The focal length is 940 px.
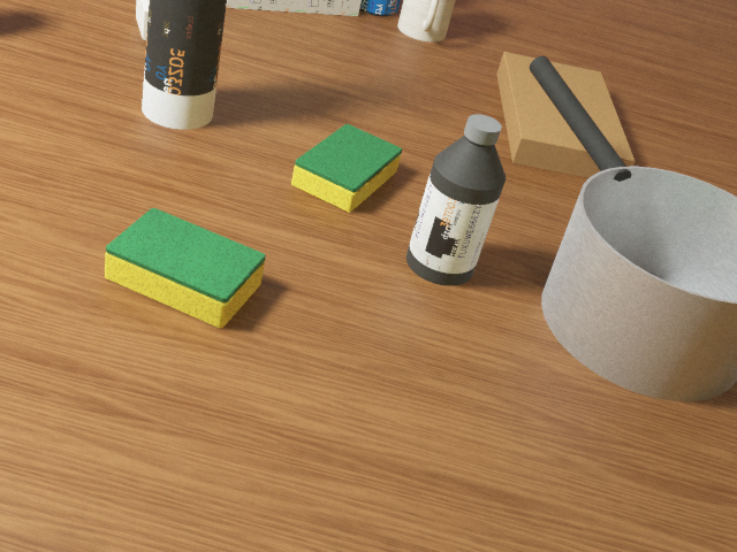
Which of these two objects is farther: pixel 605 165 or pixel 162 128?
pixel 162 128

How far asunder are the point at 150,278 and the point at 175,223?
0.066m

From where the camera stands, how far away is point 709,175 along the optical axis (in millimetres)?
1172

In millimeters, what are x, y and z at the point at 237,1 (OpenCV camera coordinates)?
(-175, -368, 1263)

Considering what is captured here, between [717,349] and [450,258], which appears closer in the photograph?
[717,349]

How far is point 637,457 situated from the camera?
0.753m

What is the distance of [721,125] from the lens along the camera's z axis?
1.299 meters

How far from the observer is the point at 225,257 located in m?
0.789

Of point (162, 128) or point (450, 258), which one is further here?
point (162, 128)

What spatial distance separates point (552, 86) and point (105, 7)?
587 mm

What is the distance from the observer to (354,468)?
0.683 metres

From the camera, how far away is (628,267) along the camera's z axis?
76.1 centimetres

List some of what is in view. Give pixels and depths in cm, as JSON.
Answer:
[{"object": "box", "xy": [544, 124], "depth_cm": 110.8}, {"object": "bottle", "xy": [458, 206], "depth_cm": 82.5}, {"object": "sponge", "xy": [346, 167], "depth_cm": 94.9}]

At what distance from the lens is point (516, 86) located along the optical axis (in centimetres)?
117.5

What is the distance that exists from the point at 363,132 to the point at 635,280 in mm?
368

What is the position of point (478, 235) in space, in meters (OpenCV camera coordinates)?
(0.099, -0.037, 0.851)

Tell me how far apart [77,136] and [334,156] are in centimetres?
25.8

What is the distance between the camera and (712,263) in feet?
3.030
